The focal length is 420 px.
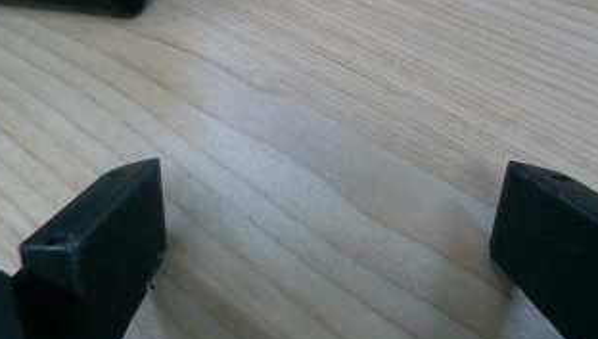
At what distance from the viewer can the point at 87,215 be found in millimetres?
65

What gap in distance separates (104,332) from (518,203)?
78 mm

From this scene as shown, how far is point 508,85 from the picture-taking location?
125 millimetres

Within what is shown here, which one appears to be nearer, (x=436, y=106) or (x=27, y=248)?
(x=27, y=248)

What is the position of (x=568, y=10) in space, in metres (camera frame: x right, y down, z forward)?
(0.090, -0.053, 0.140)

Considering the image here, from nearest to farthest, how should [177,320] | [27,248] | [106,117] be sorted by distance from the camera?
[27,248]
[177,320]
[106,117]

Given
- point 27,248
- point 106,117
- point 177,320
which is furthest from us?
point 106,117

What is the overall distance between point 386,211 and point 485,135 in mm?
38

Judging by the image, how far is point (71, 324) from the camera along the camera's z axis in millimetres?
60

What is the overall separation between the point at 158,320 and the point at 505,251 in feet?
0.257

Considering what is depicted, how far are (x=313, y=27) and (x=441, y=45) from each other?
4.1 centimetres

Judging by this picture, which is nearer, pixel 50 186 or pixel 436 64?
pixel 50 186

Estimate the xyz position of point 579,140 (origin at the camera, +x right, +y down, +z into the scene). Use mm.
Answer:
(78, -8, 117)

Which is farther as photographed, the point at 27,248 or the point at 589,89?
the point at 589,89

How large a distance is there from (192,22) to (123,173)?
0.240 feet

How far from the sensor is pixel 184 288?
0.097 meters

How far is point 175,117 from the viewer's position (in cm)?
11.8

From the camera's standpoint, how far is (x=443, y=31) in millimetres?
135

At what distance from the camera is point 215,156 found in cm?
11.2

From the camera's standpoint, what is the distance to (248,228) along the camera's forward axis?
103mm

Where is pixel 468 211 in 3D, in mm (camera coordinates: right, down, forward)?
(43, 11, 107)

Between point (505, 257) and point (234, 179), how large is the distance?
6.7 cm

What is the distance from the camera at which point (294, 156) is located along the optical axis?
113mm
